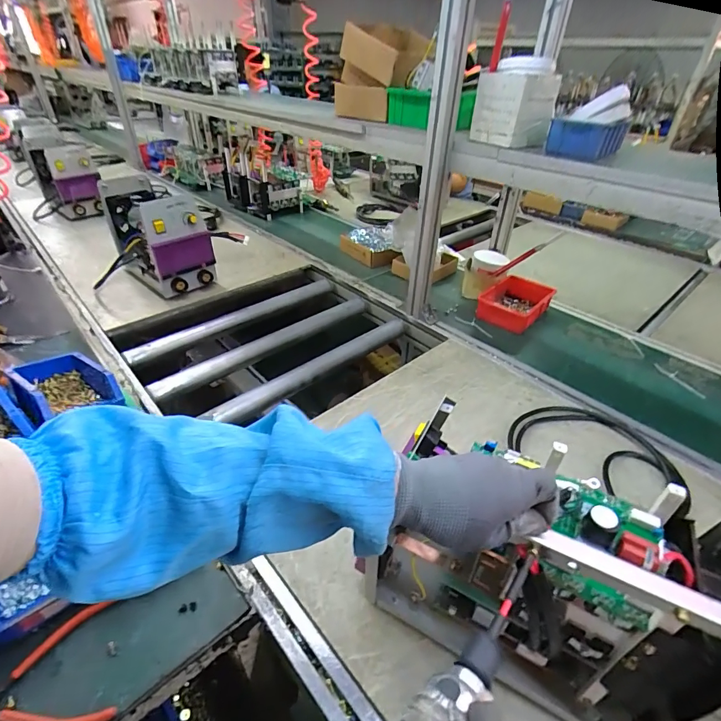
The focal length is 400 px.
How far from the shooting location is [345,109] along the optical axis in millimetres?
1053

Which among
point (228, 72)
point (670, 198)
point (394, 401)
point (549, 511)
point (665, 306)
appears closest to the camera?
point (549, 511)

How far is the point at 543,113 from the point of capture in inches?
28.67

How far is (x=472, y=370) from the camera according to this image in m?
0.855

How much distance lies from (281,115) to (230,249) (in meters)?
0.412

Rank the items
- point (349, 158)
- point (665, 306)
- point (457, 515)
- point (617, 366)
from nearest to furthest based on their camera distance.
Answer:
1. point (457, 515)
2. point (617, 366)
3. point (665, 306)
4. point (349, 158)

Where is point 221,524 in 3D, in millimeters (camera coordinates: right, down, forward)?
(-88, 104, 254)

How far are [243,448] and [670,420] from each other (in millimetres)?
834

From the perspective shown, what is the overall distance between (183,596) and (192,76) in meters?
1.920

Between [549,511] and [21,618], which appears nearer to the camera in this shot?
[549,511]

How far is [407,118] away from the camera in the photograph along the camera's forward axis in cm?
91.6

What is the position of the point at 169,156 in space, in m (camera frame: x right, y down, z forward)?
(-1.007, -1.071, 2.105)

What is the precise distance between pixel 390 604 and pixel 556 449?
0.269 meters

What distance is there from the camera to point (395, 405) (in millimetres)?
767

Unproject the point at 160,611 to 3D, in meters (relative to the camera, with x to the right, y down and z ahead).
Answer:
(-0.227, 0.286, 0.456)

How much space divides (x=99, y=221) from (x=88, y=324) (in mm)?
743

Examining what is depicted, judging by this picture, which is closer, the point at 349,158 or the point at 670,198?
the point at 670,198

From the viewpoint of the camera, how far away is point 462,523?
0.277 meters

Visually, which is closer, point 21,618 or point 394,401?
point 21,618

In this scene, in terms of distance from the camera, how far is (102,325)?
0.984 m

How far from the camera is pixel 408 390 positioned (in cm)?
80.3

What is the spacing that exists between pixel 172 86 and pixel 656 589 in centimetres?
216.6

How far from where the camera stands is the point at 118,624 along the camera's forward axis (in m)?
0.443
